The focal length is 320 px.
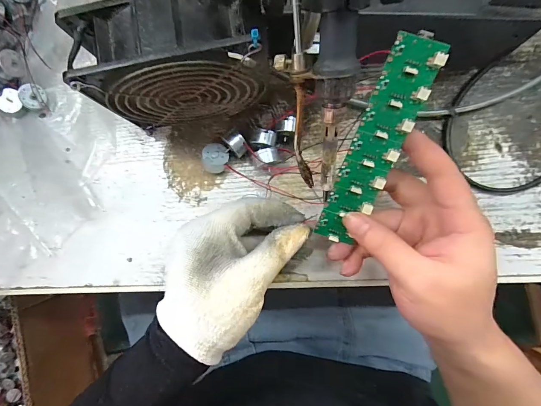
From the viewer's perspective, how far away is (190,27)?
0.172 meters

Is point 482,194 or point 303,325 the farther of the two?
point 303,325

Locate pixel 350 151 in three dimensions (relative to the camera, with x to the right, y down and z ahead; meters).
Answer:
(0.052, -0.034, 0.222)

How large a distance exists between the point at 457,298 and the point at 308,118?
17.7cm

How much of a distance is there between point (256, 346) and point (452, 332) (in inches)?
9.04

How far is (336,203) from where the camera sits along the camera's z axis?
0.234 meters

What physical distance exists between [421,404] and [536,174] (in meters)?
0.287

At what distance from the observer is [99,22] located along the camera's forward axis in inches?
6.89

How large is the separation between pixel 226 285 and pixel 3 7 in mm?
324

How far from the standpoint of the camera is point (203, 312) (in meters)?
0.196

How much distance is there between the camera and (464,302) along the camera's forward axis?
8.17 inches

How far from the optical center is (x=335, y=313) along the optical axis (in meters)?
0.392

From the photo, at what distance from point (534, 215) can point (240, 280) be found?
250 millimetres

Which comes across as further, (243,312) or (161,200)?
(161,200)

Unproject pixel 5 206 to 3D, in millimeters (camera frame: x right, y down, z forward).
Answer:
(-256, 4, 275)

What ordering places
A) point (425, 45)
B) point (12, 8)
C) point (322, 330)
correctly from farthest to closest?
1. point (322, 330)
2. point (12, 8)
3. point (425, 45)

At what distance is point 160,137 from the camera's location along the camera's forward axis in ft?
0.947

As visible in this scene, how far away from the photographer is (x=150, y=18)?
0.556 ft

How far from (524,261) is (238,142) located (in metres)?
0.253

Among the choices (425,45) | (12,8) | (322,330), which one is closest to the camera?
(425,45)

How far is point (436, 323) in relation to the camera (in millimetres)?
213

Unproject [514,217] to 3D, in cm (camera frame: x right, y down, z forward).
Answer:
(19.7, 1.3, 28.5)

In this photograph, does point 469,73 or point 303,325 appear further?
point 303,325
